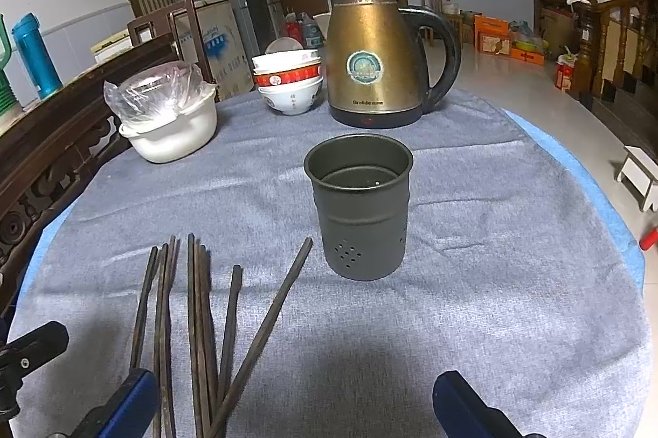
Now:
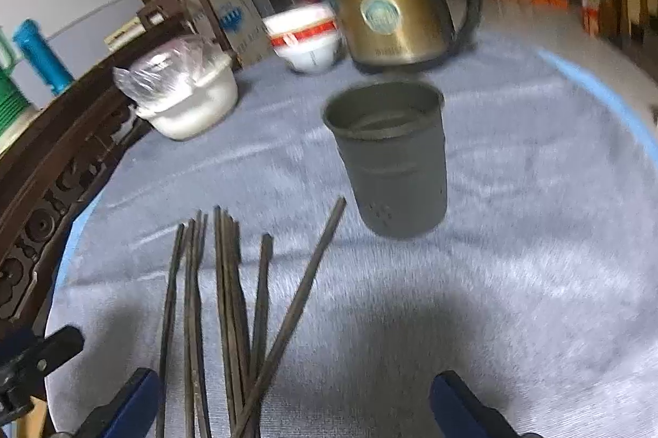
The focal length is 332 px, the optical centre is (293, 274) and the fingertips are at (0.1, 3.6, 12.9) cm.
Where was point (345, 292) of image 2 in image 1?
[307, 325]
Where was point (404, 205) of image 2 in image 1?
[366, 251]
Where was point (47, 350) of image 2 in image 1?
[28, 349]
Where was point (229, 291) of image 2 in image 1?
[199, 316]
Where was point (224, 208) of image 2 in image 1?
[198, 237]
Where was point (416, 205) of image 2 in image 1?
[377, 251]
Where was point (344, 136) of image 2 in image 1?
[320, 185]
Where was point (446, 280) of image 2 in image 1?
[399, 319]
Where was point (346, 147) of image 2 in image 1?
[320, 195]
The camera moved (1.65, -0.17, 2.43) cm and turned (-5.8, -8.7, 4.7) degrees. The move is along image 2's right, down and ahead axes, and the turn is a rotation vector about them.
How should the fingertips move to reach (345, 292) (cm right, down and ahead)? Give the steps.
Match in image 1: (307, 325)
Lens distortion: small
Corrected for the turn = (307, 325) rotated by (5.8, 8.7, -4.7) degrees = (361, 288)
Disparity in x = 361 - 345 = 16 px
Pixels from centre = 361 - 293 = 68 px
Depth = (focal length · move right - pixels from centre · move ahead) / disparity = (332 · 1.65 - 68 · 2.43) / 16 = (547.8 - 165.24) / 16 = 382.56 / 16 = 23.9 cm
Right of the camera = (x - centre x) · depth / focal length = (345 - 293) · 23.9 / 332 = 3.7 cm
Down from the camera = (y - centre y) · depth / focal length = (292 - 274) · 23.9 / 332 = 1.3 cm
From the fingertips = (right, down, depth) - fingertips = (3.7, 1.3, 23.9) - (0.1, 3.6, 12.9) = (3.6, -2.3, 11.0) cm
Would closing now pinch that exact spot? no
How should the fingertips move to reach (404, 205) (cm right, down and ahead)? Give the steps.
Match in image 1: (366, 251)
Lens distortion: too large to triangulate
Depth ≈ 21.9 cm
Right of the camera ≈ 7.8 cm
Down from the camera ≈ -4.8 cm
From the fingertips = (right, down, depth) - fingertips = (7.8, -4.8, 21.9) - (0.1, 3.6, 12.9) = (7.7, -8.4, 9.0) cm
Would closing now pinch that exact spot? no
